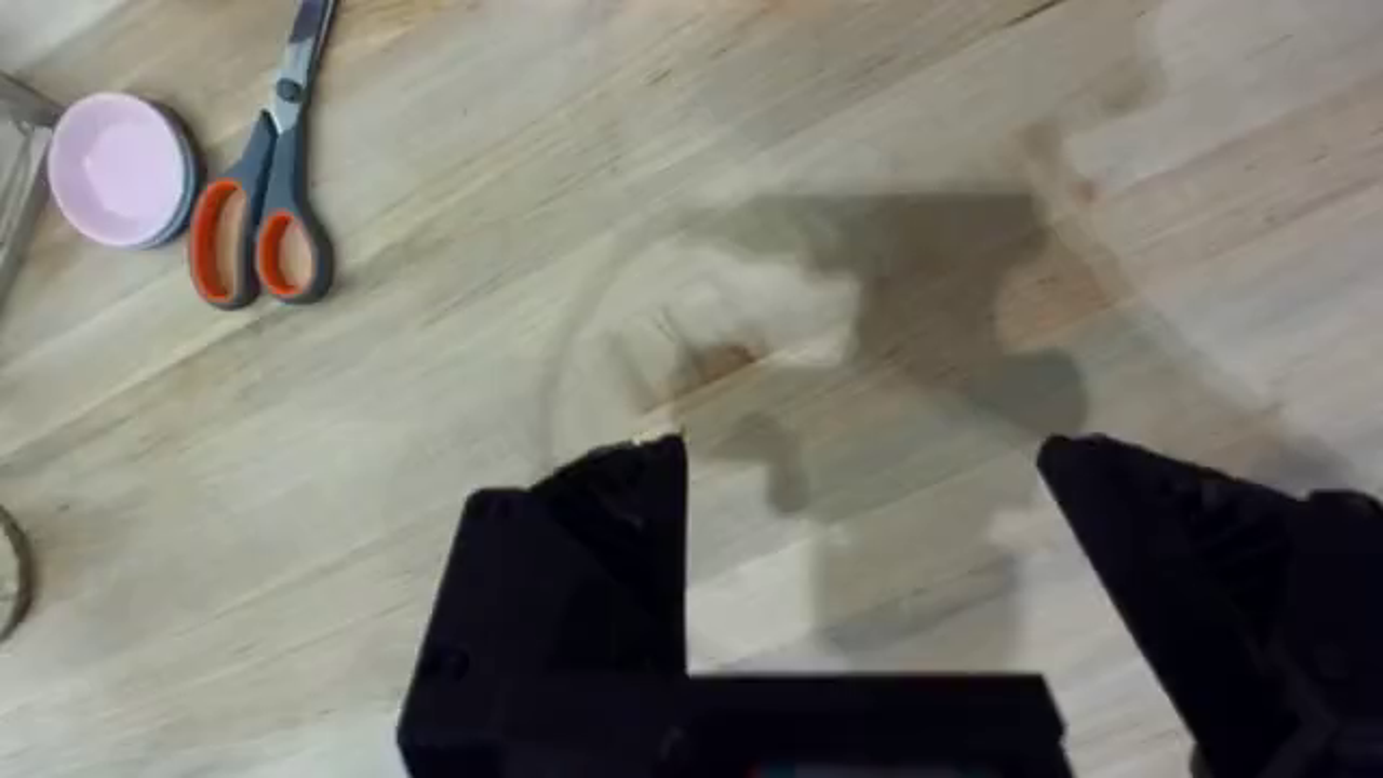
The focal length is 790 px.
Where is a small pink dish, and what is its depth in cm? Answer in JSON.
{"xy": [124, 167], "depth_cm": 42.2}
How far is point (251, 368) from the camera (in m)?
0.435
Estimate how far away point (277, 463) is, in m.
0.438
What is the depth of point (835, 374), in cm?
38.8
